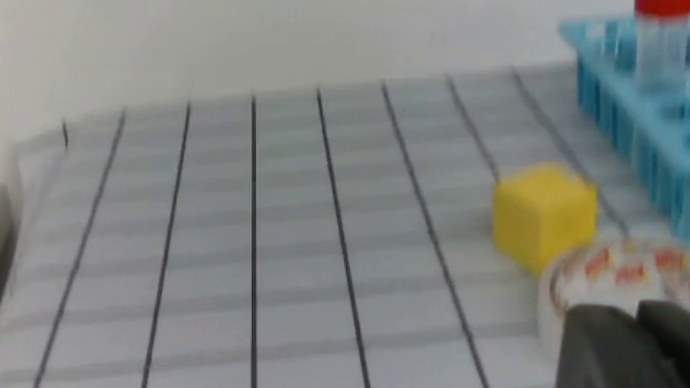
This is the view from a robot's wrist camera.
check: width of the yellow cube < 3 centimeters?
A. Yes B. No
B

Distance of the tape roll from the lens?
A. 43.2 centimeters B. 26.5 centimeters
A

